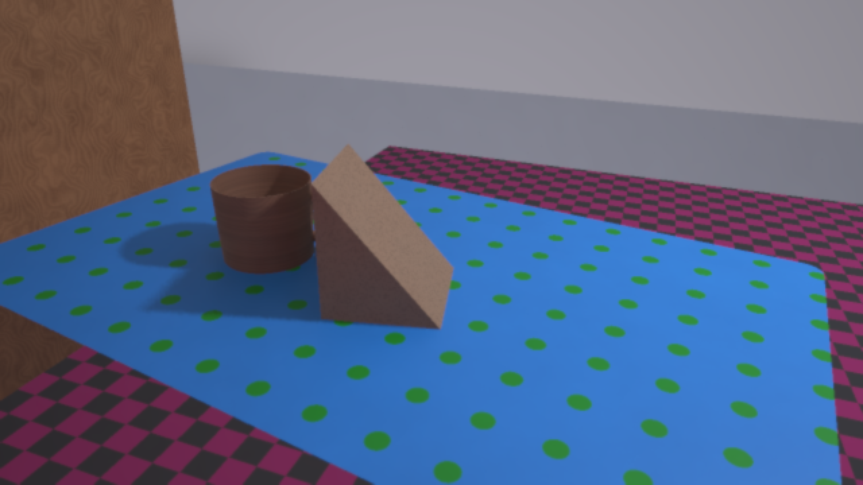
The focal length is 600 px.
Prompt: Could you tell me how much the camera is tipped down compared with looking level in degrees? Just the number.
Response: 26

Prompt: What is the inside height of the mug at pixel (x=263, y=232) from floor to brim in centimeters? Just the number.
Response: 6.4

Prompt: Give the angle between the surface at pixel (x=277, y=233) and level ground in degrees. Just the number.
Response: 88

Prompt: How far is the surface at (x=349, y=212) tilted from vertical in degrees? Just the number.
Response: 40

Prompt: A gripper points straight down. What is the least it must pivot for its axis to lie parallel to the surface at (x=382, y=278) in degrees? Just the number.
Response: 1

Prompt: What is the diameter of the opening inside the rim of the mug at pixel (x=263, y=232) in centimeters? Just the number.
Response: 8.0

